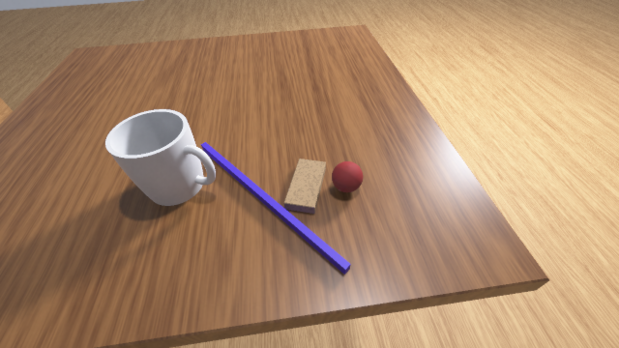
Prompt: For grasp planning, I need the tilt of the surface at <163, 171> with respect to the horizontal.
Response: 87°

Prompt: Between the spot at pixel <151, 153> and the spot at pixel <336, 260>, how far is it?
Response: 22.2 centimetres

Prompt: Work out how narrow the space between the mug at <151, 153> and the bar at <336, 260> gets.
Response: 2.3 centimetres

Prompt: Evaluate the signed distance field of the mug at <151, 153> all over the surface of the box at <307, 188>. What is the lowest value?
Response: 8.9 centimetres

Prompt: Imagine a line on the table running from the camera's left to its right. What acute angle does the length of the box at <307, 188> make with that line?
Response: 78°

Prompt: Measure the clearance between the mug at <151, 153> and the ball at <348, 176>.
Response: 14.3 centimetres

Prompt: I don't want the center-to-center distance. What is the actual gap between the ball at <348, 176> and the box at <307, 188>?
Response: 1.3 centimetres

